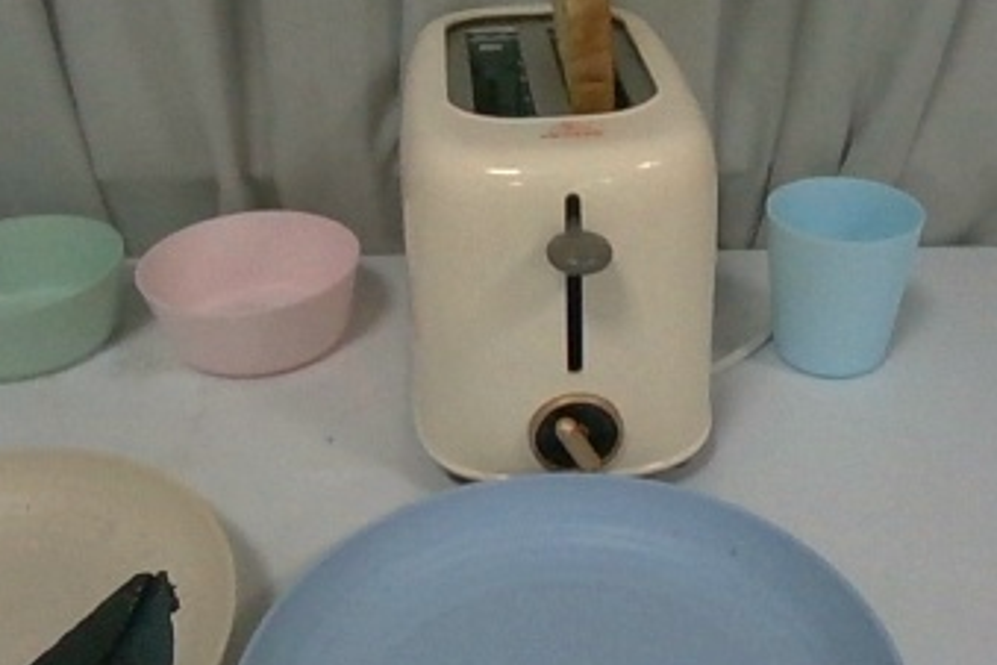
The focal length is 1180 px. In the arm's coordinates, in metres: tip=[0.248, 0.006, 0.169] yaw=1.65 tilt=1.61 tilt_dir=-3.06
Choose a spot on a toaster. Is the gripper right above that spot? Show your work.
Toaster: at (557, 228)
Spot straight below the gripper: below the picture
Offset right in the picture ~ 0.006 m
Offset up in the picture ~ 0.336 m
Picture right, in the arm's axes = (cos(yaw), sin(yaw)) = (cos(1.65), sin(1.65)) = (-0.079, 0.997)
Picture up, in the arm's axes = (-sin(yaw), cos(yaw)) = (-0.997, -0.079)
Move = offset right * picture right + offset up * picture up = 0.006 * (-0.079, 0.997) + 0.336 * (-0.997, -0.079) = (-0.335, -0.021) m
New position = tip + move = (0.248, 0.006) + (-0.335, -0.021) = (-0.087, -0.015) m
Distance to move = sqrt((-0.335)**2 + (-0.021)**2) = 0.336 m
Lined up (within 0.02 m)? 0.336 >= 0.02, so no
